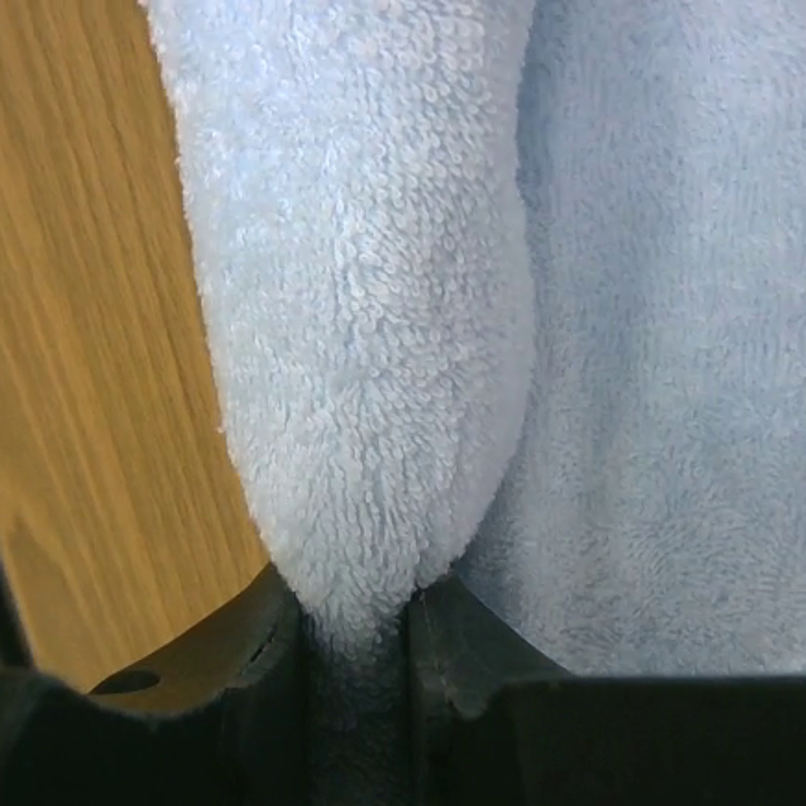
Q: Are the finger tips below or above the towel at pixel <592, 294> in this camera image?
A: below
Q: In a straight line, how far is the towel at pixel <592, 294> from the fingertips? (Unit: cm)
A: 6.5 cm
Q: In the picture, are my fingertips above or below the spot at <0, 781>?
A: above
